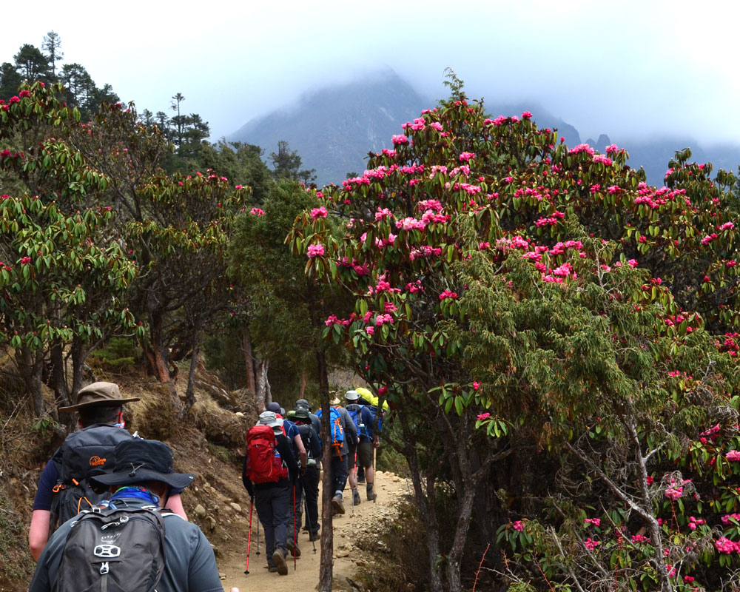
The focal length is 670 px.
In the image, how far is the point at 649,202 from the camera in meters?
8.84

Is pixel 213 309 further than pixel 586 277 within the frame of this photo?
Yes

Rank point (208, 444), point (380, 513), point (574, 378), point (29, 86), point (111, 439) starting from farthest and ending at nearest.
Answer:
1. point (208, 444)
2. point (380, 513)
3. point (29, 86)
4. point (574, 378)
5. point (111, 439)

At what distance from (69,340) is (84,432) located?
5.46 meters

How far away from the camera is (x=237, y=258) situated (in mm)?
8305

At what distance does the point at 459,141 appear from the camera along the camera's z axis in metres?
10.1

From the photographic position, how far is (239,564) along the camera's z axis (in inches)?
397

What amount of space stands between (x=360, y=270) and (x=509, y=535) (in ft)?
10.1

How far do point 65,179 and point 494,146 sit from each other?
6420 millimetres

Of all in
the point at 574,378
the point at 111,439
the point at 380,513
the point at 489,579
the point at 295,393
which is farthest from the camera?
the point at 295,393

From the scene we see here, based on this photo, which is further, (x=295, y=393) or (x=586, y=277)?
(x=295, y=393)

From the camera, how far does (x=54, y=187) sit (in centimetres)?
1005

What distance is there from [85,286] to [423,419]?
16.2 feet

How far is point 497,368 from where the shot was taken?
19.1 ft

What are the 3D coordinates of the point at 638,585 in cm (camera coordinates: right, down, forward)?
(258, 279, 646)

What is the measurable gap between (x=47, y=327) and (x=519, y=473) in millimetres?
6138

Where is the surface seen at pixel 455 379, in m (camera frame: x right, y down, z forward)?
(0.94, 0.93, 7.41)

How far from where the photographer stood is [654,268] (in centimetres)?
966

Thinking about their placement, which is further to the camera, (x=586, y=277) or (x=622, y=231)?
(x=622, y=231)

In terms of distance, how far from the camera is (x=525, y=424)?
624cm

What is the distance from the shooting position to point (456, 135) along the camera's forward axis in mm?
10219

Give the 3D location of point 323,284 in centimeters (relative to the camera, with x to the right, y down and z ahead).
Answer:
(-56, -14, 796)

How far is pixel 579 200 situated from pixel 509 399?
15.2 feet
